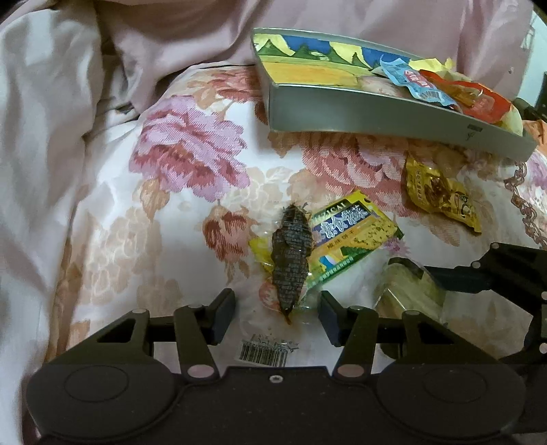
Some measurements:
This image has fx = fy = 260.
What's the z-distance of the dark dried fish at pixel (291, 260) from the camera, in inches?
6.3 inches
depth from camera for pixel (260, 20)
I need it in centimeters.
32.8 centimeters
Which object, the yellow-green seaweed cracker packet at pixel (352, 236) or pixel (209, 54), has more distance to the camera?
Pixel (209, 54)
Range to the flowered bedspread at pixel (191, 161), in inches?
7.4 inches
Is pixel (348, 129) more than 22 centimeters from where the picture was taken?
No
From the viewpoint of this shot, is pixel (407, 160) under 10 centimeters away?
No
